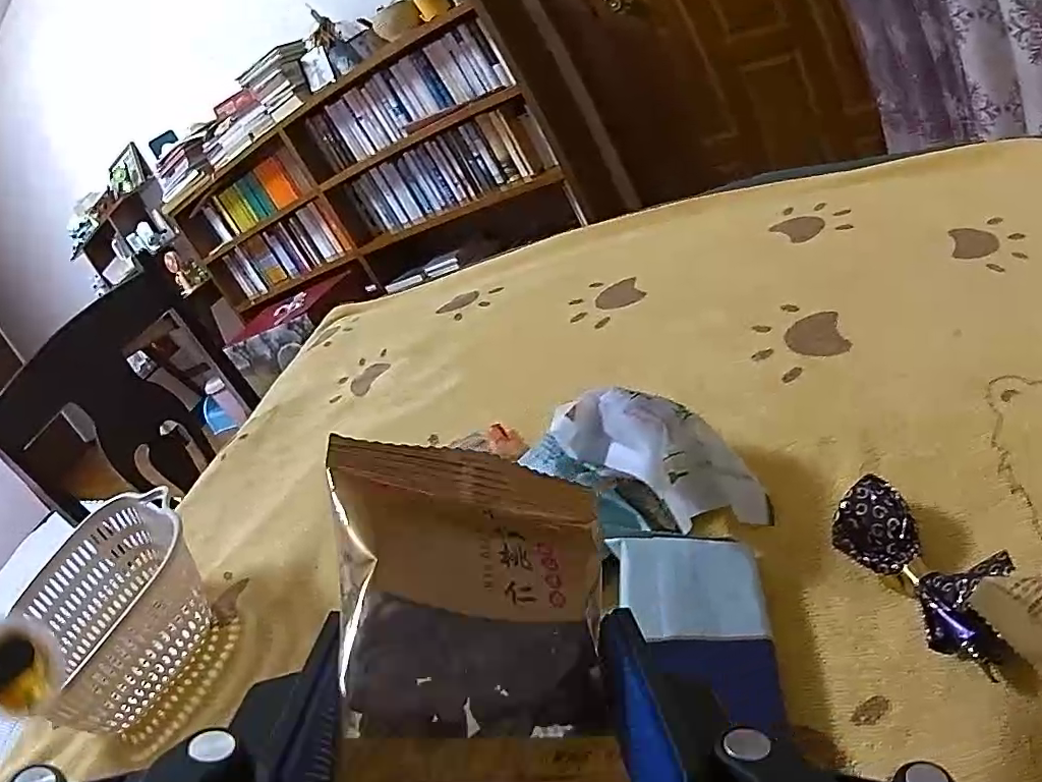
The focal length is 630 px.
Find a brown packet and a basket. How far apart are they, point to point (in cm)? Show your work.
Brown packet: pixel (475, 715), depth ≈ 9.9 cm
Basket: pixel (148, 640), depth ≈ 30.6 cm
Difference across the image ≈ 19.4 cm
Depth difference = 30.6 − 9.9 = 20.7 cm
Distance = √(difference across the image² + depth difference²) = √(19.4² + 20.7²) = 28.4 cm
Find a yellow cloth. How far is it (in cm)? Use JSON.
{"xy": [939, 324], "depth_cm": 25.7}
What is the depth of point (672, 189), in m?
1.614
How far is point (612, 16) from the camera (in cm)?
131.5
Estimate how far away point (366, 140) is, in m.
1.721
